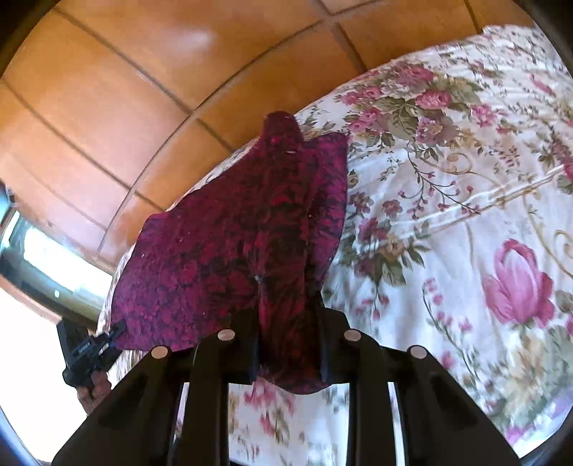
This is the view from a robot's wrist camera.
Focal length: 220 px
**Question:** The point at [327, 109] and the bedspread located at [466, 215]: which of them is farther from the lens?
**Answer:** The point at [327, 109], it's more distant.

**Question:** Checking: how far is the point at [341, 99] from my camera right now in centimeters?
**Answer:** Looks like 31.7 cm.

**Question:** How far is the bedspread located at [466, 215] located from the point at [422, 192] in centimeters?
**Answer:** 4.8 cm or so.

**Question:** Could you tell me how far apart the point at [354, 76] and the point at [341, 99] really are in centimeters?
**Answer:** roughly 14.0 cm

**Question:** How far away does the point at [134, 204] sit from the point where this was shot in centimeters?
**Answer:** Its depth is about 69.9 cm.

**Question:** Can you tell me whether the point at [354, 76] or the point at [422, 192] is closer to the camera?
**Answer:** The point at [422, 192] is closer.

